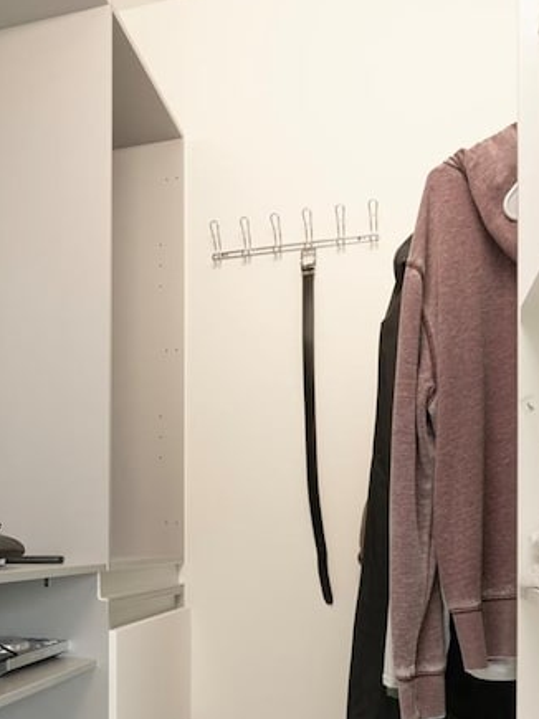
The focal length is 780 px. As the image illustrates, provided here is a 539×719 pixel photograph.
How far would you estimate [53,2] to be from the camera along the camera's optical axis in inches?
70.4

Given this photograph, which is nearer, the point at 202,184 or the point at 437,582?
the point at 437,582

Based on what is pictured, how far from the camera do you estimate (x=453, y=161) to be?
131cm

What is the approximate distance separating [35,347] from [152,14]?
4.05ft

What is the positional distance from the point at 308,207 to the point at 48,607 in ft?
4.22

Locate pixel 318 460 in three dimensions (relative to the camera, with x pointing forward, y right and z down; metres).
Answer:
(2.10, 0.13, 0.27)

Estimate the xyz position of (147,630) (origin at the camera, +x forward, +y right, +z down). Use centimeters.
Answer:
(175, -29, 64)

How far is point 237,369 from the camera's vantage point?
2.20 meters

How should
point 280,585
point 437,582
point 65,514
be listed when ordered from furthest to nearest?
point 280,585 > point 65,514 > point 437,582

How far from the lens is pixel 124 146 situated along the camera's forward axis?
2358 mm

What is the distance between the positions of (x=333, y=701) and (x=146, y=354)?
108 centimetres

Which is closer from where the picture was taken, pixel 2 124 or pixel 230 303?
pixel 2 124

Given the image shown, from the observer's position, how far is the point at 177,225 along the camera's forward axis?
230 cm

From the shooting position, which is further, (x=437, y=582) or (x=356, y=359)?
(x=356, y=359)

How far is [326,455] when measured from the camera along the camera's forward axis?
6.88 ft

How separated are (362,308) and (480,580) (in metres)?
1.10

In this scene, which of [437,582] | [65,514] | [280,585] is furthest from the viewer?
[280,585]

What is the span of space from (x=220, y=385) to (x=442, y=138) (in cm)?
87

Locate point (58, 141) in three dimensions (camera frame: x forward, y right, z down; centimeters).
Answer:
(180, -48, -49)

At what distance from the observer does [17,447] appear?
1702mm

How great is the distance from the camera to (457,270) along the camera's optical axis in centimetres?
125

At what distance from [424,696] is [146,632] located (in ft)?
2.67

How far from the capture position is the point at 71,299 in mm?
1734
